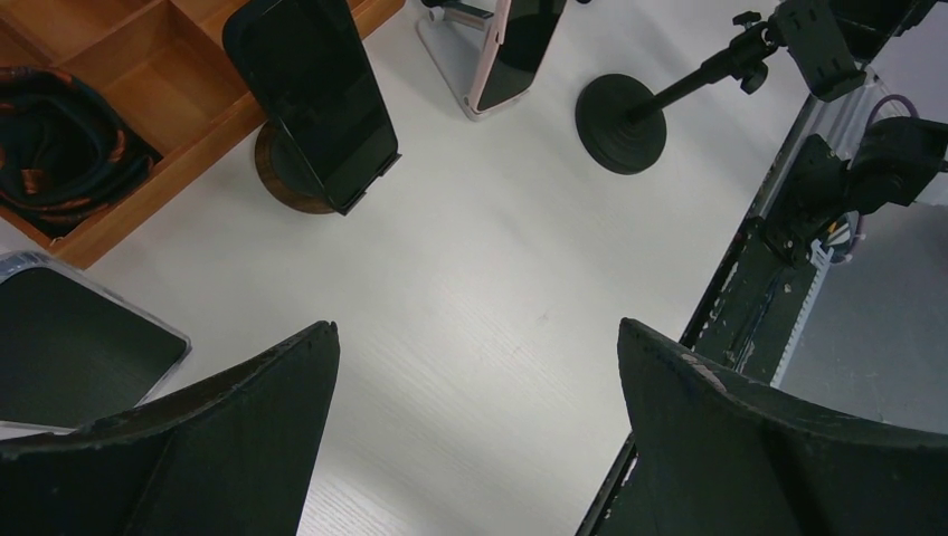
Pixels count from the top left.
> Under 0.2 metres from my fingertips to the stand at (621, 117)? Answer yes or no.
No.
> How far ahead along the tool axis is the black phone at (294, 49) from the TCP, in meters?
0.179 metres.
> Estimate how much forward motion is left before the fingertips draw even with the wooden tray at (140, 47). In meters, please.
0.266 metres.
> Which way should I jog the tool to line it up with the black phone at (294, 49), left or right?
Left.
